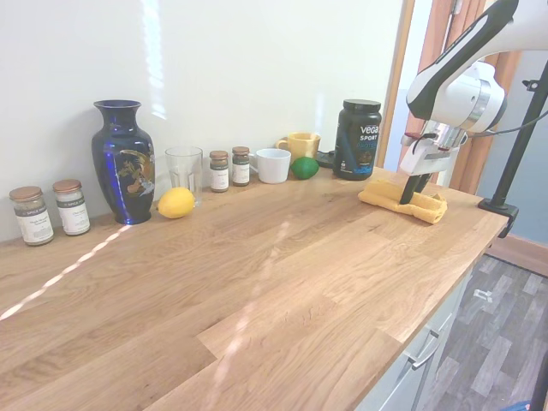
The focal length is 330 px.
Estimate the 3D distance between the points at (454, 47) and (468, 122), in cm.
15.0
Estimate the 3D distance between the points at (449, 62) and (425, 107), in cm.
9.4
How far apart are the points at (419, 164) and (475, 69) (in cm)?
21.2
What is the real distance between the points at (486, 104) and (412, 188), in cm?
26.1
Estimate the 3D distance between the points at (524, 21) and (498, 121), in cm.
21.7
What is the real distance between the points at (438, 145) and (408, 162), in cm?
8.5
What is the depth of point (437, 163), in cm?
80.6
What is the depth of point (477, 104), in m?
0.620
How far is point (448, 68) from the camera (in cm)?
56.9
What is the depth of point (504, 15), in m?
0.473
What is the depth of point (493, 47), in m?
0.505
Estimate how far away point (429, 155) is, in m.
0.759
